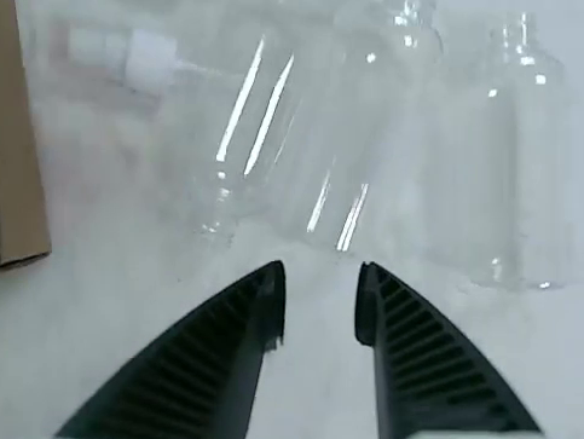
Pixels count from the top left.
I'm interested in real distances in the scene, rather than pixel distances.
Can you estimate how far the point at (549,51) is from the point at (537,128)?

0.035 meters.

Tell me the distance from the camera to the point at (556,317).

0.239 meters.

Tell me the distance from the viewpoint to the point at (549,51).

0.240 meters.

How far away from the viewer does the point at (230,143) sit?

0.227 meters.

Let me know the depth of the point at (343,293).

0.231 meters.

